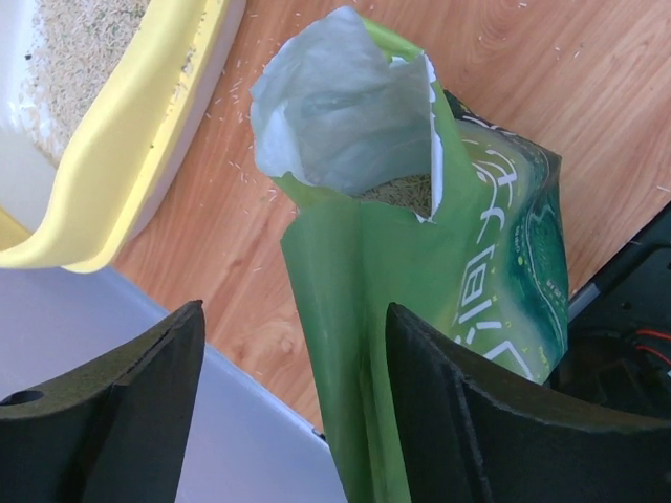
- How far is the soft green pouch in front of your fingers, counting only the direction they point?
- 3.3 in
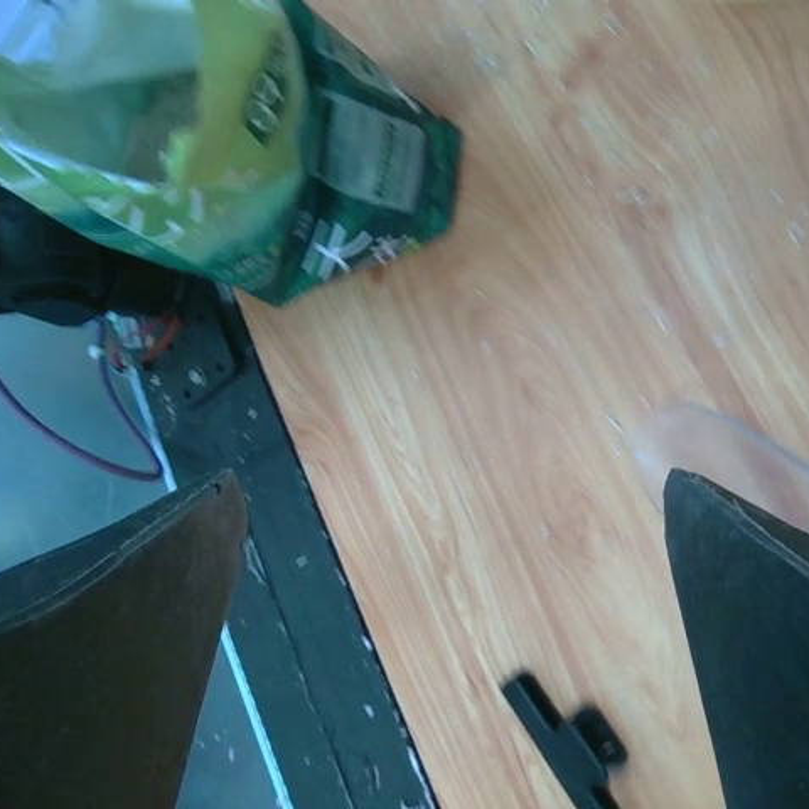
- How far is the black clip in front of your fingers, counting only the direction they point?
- 0.8 in
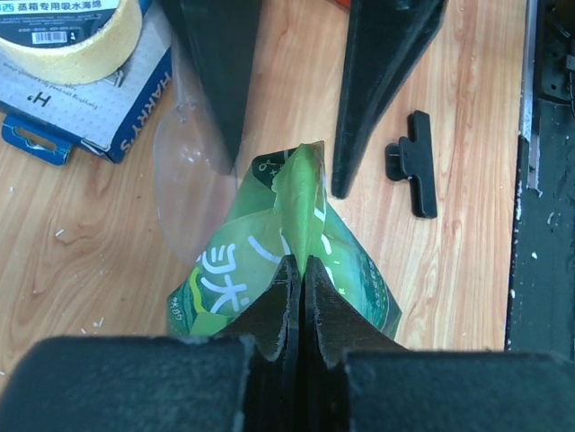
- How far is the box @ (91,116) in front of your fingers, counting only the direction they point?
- 6.0 in
